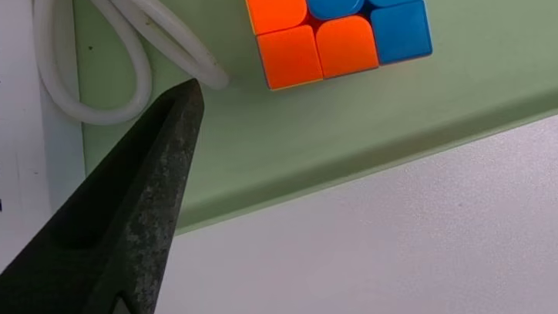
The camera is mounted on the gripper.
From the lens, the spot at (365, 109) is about 22 cm away.
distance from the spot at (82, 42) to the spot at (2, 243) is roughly 8 cm
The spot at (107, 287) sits 8 cm from the camera.
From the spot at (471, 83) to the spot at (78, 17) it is 17 cm.
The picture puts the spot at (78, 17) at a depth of 21 cm.
